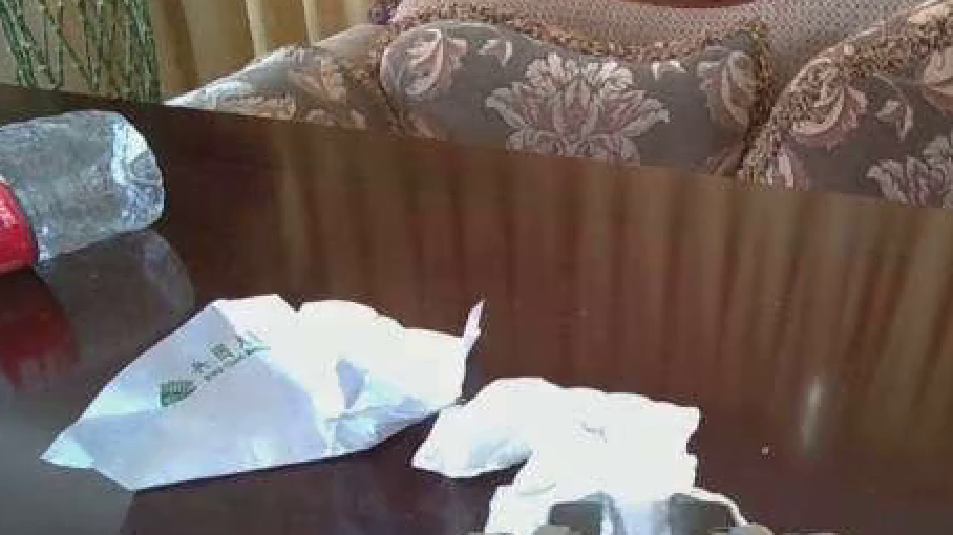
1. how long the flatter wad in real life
5.1 inches
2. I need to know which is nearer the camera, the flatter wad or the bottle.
the flatter wad
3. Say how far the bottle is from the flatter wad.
7.5 inches
